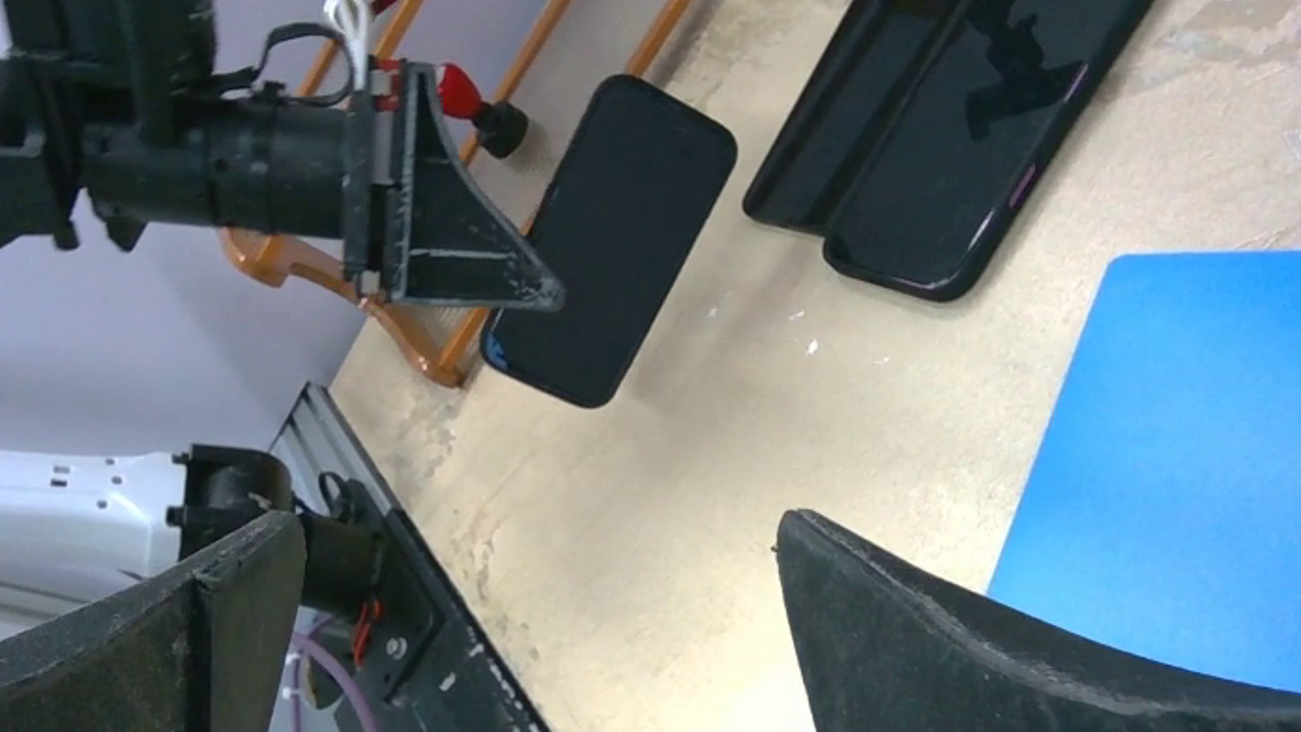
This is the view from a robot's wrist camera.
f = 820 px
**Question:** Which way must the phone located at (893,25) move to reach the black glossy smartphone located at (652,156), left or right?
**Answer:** Left.

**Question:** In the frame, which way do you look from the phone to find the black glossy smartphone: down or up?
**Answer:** Down.

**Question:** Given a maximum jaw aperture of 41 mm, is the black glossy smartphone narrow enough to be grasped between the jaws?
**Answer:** No.

